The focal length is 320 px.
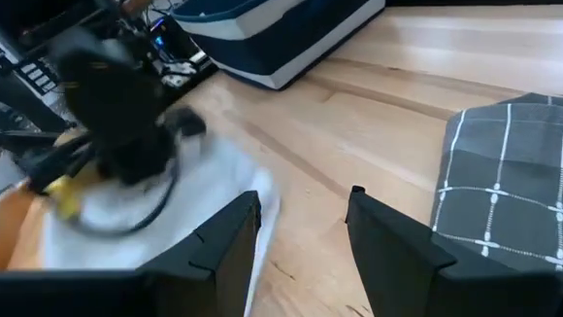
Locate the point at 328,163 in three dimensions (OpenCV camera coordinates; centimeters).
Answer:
(4.7, 0.5, 31.7)

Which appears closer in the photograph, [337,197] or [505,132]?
[505,132]

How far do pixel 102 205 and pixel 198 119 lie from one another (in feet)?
0.45

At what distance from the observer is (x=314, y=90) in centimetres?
42.1

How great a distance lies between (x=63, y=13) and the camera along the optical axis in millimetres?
230

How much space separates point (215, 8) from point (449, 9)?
1.285 ft

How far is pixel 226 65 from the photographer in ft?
1.67

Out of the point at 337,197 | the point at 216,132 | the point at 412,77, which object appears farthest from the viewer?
the point at 216,132

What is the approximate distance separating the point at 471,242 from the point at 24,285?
210mm

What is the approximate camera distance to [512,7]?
1.210ft

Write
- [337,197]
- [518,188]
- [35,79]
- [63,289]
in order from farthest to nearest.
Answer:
1. [35,79]
2. [337,197]
3. [518,188]
4. [63,289]

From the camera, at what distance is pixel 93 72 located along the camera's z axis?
0.21 metres

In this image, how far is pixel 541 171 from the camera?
0.20 m

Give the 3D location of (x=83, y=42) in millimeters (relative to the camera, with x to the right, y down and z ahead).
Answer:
(-135, -79, 208)

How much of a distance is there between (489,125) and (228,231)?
0.23m

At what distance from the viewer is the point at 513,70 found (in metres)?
0.30

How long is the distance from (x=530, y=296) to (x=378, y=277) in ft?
0.15

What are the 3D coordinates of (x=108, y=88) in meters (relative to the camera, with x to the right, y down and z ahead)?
(-0.122, -0.050, 0.215)

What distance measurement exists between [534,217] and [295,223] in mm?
168

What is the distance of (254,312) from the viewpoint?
240 millimetres

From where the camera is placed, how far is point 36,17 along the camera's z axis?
221 millimetres

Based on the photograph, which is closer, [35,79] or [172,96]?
[172,96]

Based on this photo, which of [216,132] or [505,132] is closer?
[505,132]
